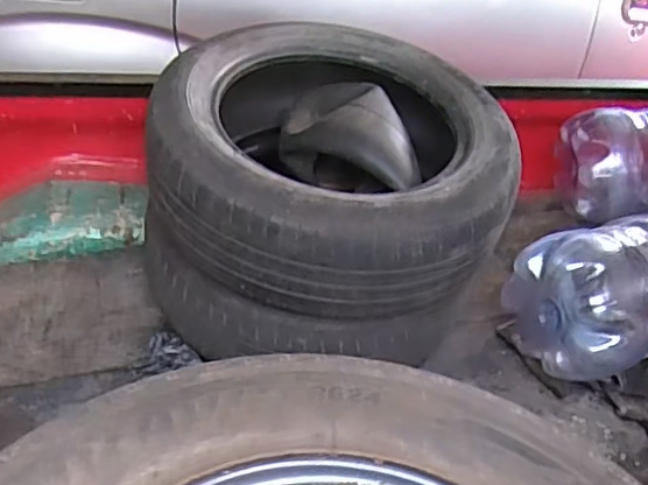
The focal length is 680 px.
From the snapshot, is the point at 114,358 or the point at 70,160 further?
the point at 70,160

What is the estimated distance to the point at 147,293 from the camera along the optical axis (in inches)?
46.48

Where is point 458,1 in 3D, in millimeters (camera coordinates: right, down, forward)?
(330, -590, 1669)

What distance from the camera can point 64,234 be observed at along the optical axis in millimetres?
1249

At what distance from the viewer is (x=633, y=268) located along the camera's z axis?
103.1cm

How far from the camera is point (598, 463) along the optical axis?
1.566 ft

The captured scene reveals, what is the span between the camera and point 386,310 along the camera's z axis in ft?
3.187

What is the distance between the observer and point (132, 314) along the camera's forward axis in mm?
1156

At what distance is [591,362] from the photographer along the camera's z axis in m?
1.061

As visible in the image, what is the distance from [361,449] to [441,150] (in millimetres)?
746

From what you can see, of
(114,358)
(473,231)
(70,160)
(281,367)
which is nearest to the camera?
(281,367)

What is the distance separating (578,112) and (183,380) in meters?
1.167

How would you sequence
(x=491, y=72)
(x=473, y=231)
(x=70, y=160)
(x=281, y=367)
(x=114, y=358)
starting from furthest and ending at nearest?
(x=491, y=72) → (x=70, y=160) → (x=114, y=358) → (x=473, y=231) → (x=281, y=367)

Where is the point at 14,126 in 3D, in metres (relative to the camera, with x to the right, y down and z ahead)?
(-0.587, -0.220, 1.292)

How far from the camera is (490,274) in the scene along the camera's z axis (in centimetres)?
132.9

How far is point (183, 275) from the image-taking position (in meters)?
1.005

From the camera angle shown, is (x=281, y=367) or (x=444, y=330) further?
(x=444, y=330)

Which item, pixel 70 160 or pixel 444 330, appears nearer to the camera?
pixel 444 330

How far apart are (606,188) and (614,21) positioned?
524mm

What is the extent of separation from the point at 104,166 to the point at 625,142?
1023 mm

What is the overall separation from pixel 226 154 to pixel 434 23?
3.358ft

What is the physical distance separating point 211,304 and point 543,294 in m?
0.525

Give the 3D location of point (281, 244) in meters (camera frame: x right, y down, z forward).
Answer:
(-0.054, 0.002, 0.858)
